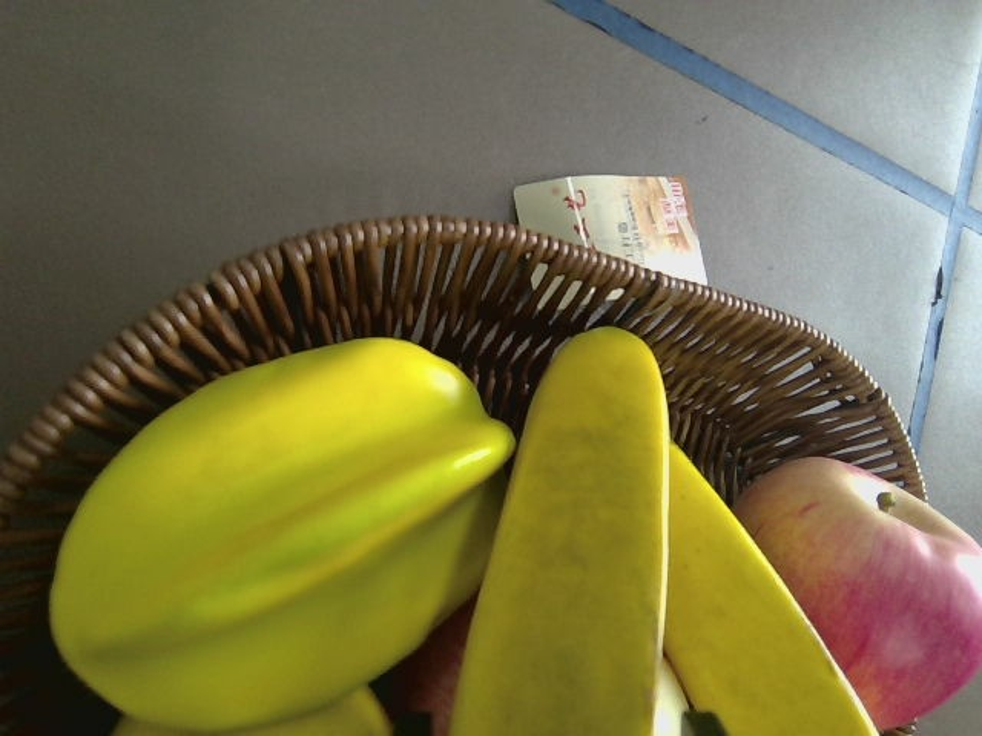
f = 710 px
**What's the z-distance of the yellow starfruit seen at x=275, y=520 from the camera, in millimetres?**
131mm

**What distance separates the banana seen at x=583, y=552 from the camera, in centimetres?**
13.7cm

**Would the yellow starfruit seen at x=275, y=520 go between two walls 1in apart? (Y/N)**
N

